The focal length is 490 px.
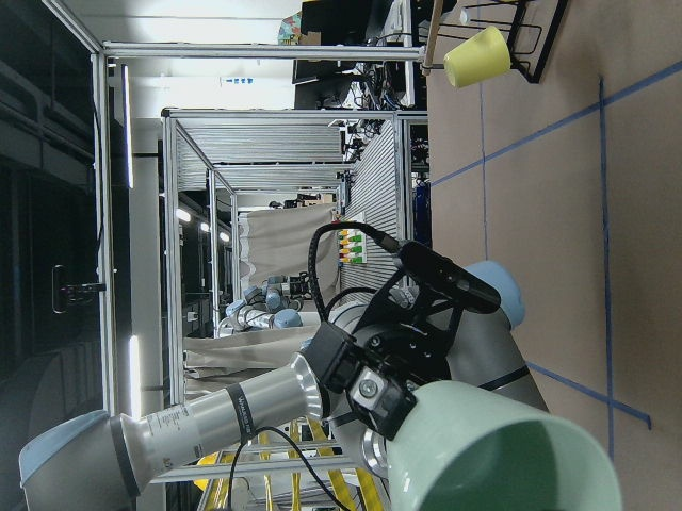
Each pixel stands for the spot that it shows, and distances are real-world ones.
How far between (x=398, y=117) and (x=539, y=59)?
1293 millimetres

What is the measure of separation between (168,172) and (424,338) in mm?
1785

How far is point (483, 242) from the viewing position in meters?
1.072

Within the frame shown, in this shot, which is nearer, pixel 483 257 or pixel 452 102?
pixel 483 257

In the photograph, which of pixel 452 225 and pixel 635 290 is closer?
pixel 635 290

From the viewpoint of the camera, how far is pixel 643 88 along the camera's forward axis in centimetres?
57.8

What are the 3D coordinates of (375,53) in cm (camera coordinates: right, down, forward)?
(9.5, -57.0, 140.0)

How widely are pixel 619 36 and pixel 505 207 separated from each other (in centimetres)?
39.0

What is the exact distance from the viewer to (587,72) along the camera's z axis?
0.683m

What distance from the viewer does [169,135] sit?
1.974 metres

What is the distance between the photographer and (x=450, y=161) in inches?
49.88

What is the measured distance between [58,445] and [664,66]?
804 mm

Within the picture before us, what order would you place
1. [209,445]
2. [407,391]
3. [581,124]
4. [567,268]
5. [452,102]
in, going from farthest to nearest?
[452,102], [567,268], [581,124], [209,445], [407,391]

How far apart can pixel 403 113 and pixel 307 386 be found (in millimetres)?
1681

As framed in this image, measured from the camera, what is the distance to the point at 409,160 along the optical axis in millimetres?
2091

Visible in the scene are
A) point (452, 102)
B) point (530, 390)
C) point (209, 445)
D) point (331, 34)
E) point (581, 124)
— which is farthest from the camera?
point (331, 34)

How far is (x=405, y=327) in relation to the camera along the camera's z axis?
0.411 meters

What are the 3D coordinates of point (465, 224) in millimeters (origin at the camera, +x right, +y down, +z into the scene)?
(294, -72, 1178)

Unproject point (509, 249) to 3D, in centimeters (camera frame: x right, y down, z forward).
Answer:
(32.3, -0.8, 94.9)

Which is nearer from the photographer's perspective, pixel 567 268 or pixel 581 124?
pixel 581 124

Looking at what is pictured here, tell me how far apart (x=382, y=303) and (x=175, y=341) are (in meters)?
1.684

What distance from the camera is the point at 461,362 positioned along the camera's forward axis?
46.6 cm

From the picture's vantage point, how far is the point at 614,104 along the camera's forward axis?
631 millimetres
